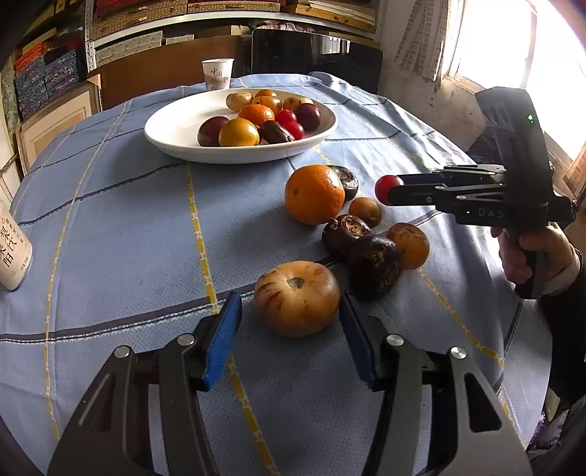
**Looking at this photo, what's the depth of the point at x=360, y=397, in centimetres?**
10

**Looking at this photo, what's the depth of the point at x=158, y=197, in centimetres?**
19

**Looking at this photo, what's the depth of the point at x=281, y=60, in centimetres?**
98

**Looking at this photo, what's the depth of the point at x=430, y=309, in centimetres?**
14

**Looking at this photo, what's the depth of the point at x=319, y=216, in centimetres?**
16

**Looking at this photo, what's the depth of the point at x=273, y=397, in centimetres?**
10

